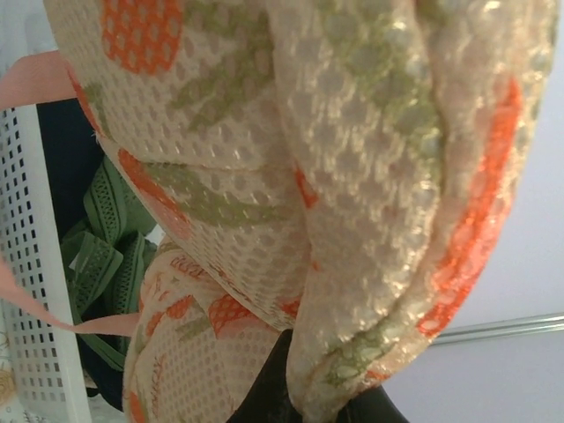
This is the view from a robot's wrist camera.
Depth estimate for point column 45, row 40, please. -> About 0.322 m
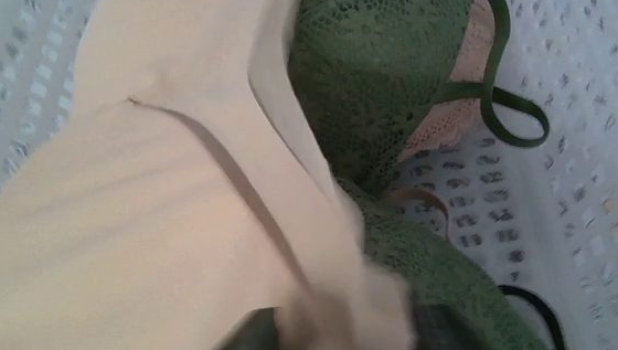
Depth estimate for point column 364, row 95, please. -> About 0.168 m
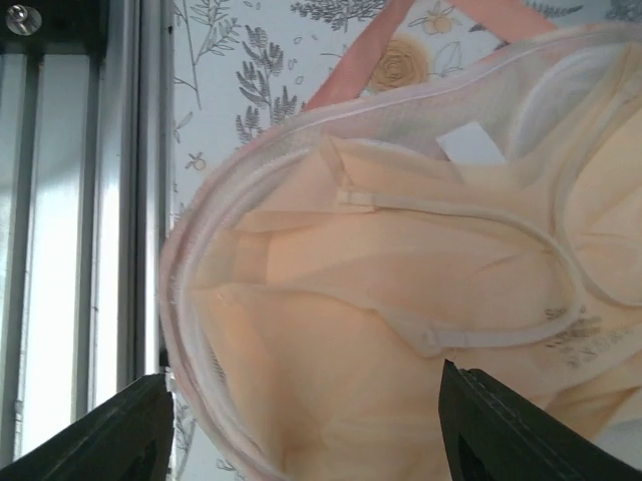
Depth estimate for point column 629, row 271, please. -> About 0.196 m
